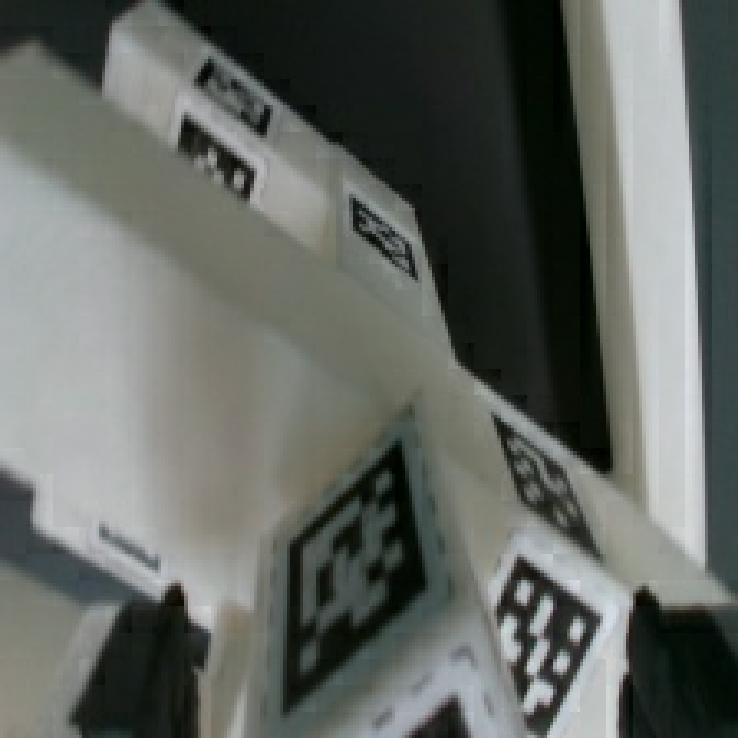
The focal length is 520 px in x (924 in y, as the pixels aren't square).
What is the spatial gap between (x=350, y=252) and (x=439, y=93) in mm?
65

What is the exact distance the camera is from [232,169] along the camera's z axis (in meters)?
0.142

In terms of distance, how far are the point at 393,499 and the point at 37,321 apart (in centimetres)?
5.6

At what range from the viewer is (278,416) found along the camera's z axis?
0.282 feet

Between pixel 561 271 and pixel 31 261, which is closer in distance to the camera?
pixel 31 261

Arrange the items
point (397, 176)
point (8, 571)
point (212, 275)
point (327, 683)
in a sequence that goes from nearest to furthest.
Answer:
1. point (327, 683)
2. point (212, 275)
3. point (397, 176)
4. point (8, 571)

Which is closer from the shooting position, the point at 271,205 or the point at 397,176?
the point at 271,205

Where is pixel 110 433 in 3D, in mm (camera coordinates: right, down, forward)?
(-43, 6, 84)

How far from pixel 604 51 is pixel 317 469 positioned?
0.110m

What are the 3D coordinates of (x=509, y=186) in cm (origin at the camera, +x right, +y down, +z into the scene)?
(4.7, -3.5, 18.2)

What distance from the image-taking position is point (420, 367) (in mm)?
103

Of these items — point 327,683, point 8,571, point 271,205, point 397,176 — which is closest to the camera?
point 327,683

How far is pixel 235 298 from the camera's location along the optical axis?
0.082 meters

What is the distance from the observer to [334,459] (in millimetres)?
88

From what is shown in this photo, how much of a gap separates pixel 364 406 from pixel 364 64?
0.332ft

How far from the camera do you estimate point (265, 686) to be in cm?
6.6

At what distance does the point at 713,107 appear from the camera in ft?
0.592

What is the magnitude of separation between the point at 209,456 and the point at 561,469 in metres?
0.073

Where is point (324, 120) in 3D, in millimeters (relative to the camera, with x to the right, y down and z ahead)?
(-17, -45, 173)

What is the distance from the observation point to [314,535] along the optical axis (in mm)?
76

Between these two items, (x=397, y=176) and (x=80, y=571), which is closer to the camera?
(x=397, y=176)

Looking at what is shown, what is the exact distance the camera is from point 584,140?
17.2cm

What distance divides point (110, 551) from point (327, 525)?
0.132 meters
